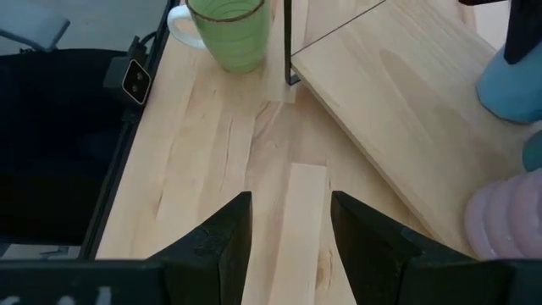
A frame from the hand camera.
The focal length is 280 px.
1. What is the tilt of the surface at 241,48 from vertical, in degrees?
about 5°
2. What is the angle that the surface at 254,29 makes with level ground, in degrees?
about 85°
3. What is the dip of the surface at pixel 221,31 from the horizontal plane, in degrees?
about 88°
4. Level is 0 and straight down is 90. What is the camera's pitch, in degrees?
about 70°
